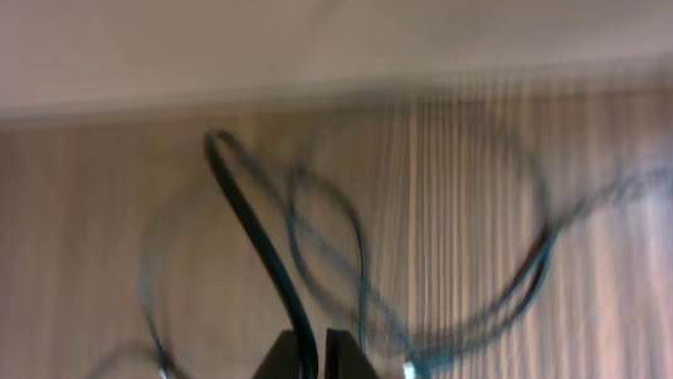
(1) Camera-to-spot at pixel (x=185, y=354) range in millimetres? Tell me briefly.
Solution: About 305 millimeters from the camera.
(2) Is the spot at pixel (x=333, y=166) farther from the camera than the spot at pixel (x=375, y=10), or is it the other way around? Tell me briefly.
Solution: The spot at pixel (x=333, y=166).
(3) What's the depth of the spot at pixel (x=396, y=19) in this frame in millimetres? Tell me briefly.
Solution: I'd estimate 224 millimeters.
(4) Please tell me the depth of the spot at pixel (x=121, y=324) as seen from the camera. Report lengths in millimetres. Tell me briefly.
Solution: Approximately 323 millimeters.
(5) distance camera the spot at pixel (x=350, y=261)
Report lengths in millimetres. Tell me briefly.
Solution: The depth is 278 millimeters.
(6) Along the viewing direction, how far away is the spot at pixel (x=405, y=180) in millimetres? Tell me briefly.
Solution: It's roughly 274 millimeters from the lens.
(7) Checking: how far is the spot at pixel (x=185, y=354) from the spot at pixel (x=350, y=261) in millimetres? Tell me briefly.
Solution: 150 millimeters or so.
